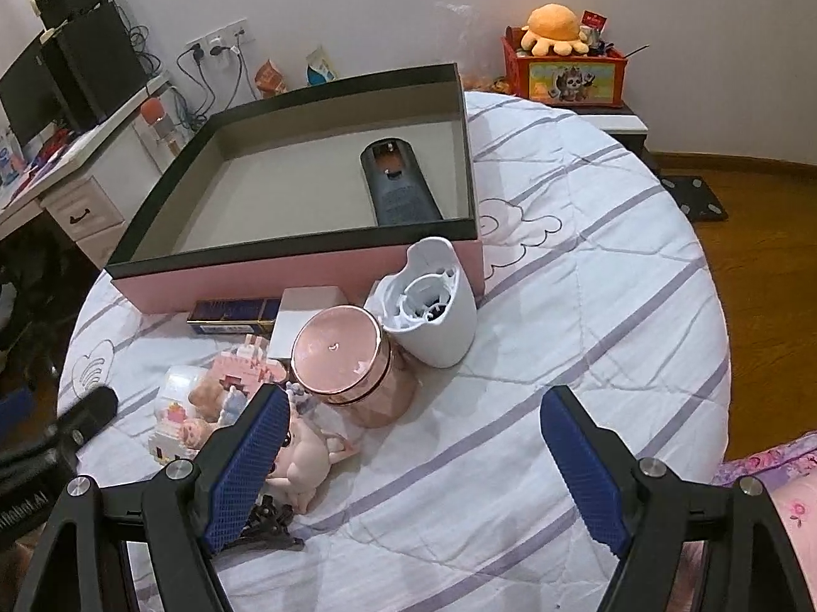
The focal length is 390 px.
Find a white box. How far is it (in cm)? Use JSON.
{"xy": [299, 303], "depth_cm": 22.7}
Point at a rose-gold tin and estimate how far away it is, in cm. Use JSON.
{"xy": [344, 359], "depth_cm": 16.2}
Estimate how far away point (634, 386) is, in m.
0.173
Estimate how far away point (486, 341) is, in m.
0.209
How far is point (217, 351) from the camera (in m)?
0.237
